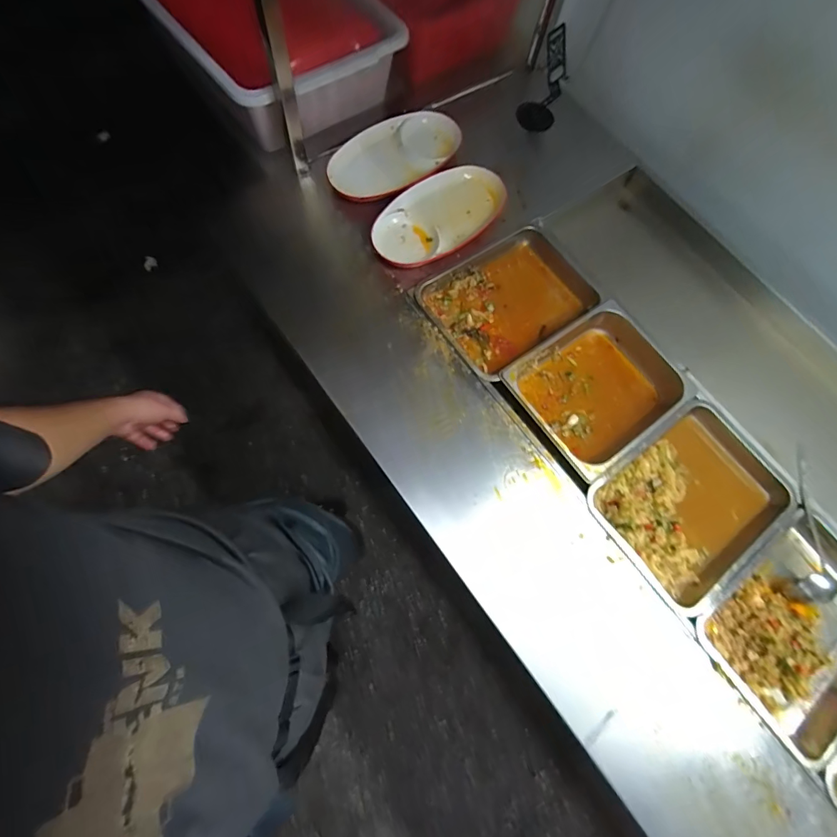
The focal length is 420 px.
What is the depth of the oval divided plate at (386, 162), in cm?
92.8
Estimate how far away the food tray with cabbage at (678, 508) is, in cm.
78.9
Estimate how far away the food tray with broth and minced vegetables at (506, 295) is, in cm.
89.1
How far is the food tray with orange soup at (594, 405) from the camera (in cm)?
84.3
